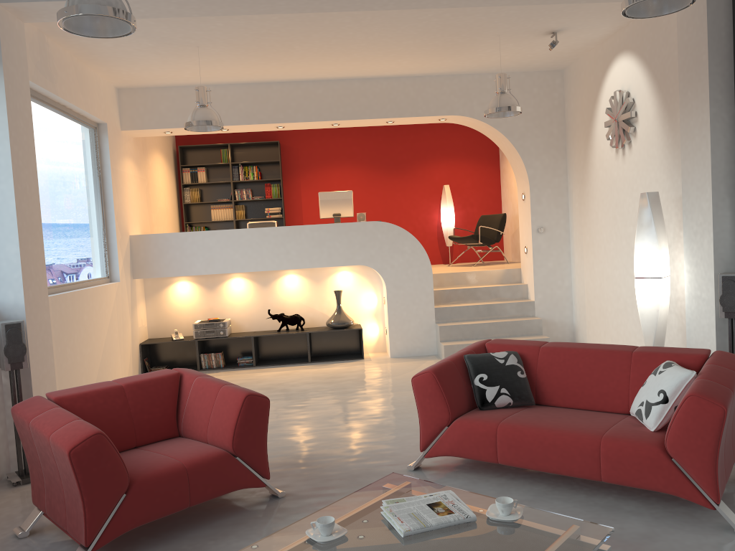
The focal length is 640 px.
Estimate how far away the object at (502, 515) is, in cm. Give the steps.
Edge pixels: (487, 508), (523, 508)
Physical size ≈ 15.6 cm
Size in the image = 523 − 487 = 36 px
Depth = focal length × physical size ÷ size in the image = 640 × 15.6 ÷ 36 = 277.3 cm
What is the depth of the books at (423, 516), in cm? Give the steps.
Edge pixels: (385, 519), (468, 506)
Physical size ≈ 36.8 cm
Size in the image = √((468 − 385)² + (519 − 506)²) = 84 px
Depth = focal length × physical size ÷ size in the image = 640 × 36.8 ÷ 84 = 280.4 cm
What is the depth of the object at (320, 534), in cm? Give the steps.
Edge pixels: (305, 530), (347, 530)
Physical size ≈ 17.4 cm
Size in the image = 347 − 305 = 42 px
Depth = focal length × physical size ÷ size in the image = 640 × 17.4 ÷ 42 = 265.1 cm
